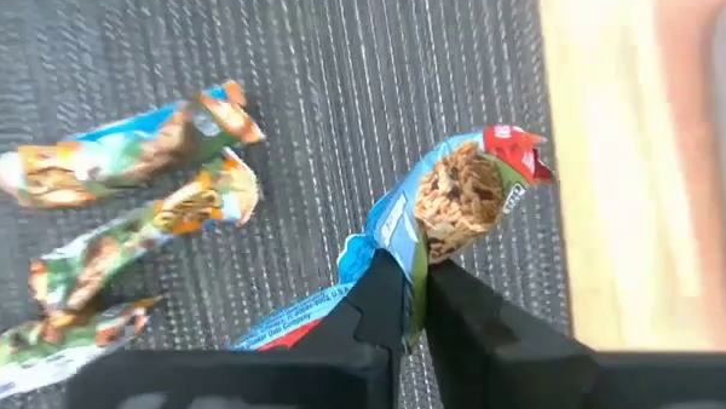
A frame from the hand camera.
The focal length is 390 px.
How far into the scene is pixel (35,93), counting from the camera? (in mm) 208 mm.
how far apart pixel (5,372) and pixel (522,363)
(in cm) 26.7 cm.
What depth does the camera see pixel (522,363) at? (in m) 0.052 m.
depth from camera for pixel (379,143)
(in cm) 20.8 cm.
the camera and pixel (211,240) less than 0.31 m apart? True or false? True.
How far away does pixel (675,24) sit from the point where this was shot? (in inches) 7.8 in.
